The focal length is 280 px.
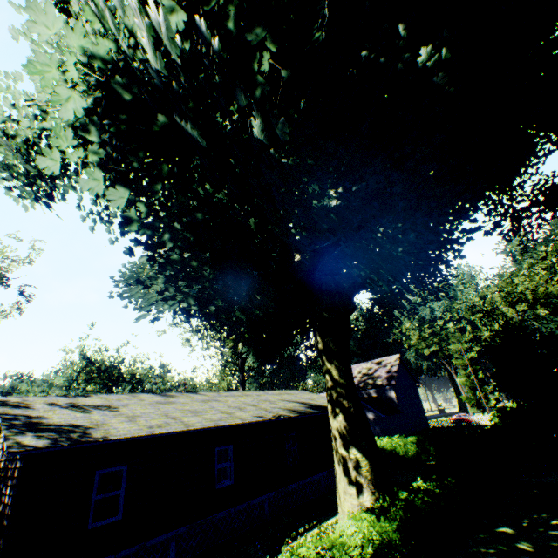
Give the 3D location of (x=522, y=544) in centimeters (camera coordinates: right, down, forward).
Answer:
(722, 787, 827)

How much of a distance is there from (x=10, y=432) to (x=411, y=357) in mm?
81252

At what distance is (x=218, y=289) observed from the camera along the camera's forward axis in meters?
7.86

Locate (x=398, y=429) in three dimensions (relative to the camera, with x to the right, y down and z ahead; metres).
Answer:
(14.86, 18.78, 34.84)

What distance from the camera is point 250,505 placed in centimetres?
1348

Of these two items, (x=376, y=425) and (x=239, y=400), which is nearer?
(x=239, y=400)

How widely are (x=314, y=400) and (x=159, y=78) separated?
22.3 metres

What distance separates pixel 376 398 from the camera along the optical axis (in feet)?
127

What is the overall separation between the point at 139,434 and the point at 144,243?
22.9ft

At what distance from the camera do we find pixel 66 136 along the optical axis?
5.26 meters

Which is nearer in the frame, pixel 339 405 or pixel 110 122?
pixel 110 122

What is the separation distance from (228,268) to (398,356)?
42.6 meters

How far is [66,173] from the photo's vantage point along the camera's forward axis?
9617 mm

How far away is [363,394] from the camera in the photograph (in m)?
41.0

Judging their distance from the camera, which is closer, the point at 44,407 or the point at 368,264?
the point at 368,264

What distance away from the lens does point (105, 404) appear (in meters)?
13.3

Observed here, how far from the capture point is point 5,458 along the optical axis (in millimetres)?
10477

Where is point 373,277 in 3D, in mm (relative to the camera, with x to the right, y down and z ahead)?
(3253, -45, 9594)

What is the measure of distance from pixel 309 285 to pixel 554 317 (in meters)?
75.1

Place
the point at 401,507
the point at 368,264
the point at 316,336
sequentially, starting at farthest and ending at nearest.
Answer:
the point at 316,336
the point at 368,264
the point at 401,507

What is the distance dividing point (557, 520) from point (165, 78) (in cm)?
1762

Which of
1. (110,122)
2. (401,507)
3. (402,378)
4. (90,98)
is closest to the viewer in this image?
(110,122)

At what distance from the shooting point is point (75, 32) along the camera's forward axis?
474 centimetres
